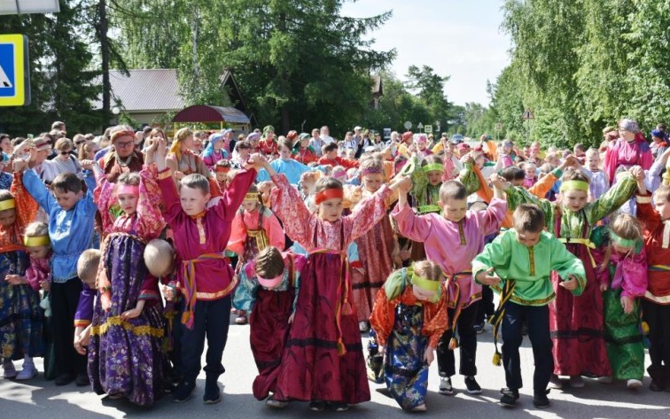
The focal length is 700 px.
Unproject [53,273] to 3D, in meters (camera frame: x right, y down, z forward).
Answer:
(-2.25, 0.51, 5.59)

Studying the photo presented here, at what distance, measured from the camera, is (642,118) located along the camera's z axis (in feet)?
57.7

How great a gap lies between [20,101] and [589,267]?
5.29 metres

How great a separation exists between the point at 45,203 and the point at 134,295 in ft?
4.79

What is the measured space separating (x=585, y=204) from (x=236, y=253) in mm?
3966

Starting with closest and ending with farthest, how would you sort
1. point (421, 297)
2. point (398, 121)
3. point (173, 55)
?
point (421, 297), point (173, 55), point (398, 121)

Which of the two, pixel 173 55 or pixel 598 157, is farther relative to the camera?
pixel 173 55

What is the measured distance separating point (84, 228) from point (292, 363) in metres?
2.08

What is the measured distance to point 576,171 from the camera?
5.52 m

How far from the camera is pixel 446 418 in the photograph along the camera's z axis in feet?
15.8

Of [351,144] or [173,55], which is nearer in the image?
[351,144]

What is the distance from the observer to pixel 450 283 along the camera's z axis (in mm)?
5313

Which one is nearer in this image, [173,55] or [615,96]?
[615,96]

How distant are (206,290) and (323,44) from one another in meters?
36.4

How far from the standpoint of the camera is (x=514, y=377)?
498 centimetres

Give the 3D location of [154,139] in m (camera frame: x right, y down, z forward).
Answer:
(-1.28, -0.50, 4.95)

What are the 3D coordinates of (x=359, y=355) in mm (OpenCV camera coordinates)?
(171, 1029, 4909)

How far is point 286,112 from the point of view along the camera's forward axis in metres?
41.2

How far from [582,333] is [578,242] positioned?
705mm

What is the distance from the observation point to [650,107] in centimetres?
1683

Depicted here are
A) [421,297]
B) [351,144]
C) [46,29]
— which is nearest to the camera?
[421,297]

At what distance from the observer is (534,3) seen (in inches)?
1097

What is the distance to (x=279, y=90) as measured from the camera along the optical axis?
39518 millimetres
